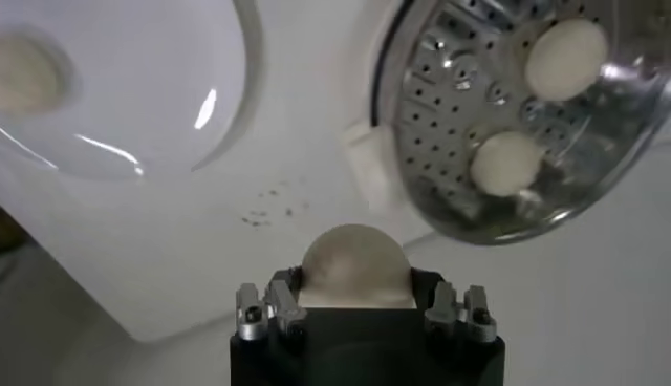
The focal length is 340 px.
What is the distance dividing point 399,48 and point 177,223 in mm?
413

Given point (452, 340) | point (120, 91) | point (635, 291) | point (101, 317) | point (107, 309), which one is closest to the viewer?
point (452, 340)

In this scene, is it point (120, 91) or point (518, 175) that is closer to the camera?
point (518, 175)

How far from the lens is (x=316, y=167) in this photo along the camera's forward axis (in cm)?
52.7

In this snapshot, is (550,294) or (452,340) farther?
(550,294)

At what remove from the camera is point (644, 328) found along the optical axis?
0.42m

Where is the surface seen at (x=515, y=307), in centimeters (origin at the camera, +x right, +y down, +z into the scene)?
(25.3, 16.3, 49.2)

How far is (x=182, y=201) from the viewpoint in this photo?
0.51m

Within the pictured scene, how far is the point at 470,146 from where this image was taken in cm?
39.8

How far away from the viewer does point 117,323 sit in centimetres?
58.7

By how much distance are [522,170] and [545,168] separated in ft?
0.24

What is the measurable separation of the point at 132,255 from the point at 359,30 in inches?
18.53

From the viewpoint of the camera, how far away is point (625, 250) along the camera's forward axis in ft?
1.69

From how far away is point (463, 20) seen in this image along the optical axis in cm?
32.7

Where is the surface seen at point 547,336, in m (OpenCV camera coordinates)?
(0.273, 0.186, 0.447)

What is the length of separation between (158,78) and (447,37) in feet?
1.09

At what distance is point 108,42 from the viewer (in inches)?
15.17

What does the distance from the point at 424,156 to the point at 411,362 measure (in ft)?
0.95

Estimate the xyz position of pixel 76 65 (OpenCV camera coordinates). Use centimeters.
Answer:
(-30.2, -14.7, 38.9)

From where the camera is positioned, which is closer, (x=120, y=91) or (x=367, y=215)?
(x=120, y=91)

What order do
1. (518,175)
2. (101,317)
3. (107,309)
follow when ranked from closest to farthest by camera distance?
1. (518,175)
2. (107,309)
3. (101,317)

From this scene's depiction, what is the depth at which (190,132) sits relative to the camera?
1.469 feet

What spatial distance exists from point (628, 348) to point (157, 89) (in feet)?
2.13
